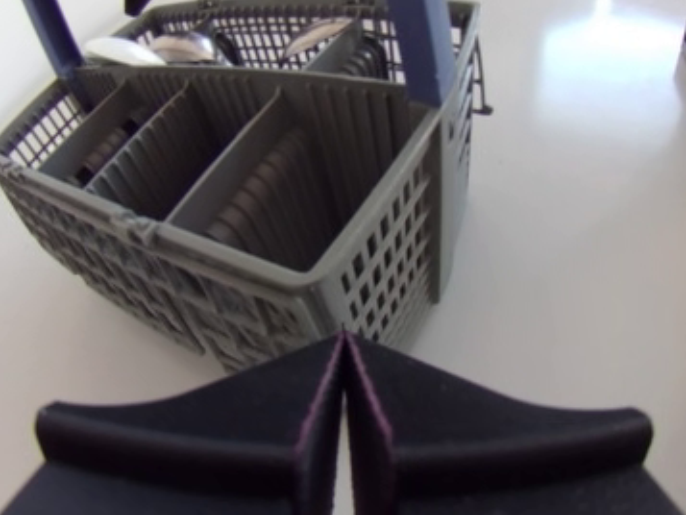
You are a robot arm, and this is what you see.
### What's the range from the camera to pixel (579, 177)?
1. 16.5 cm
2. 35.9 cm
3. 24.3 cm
3

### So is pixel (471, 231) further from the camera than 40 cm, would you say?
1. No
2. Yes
1

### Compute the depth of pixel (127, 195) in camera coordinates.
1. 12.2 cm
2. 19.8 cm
2

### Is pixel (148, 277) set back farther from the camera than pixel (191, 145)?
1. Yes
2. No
2

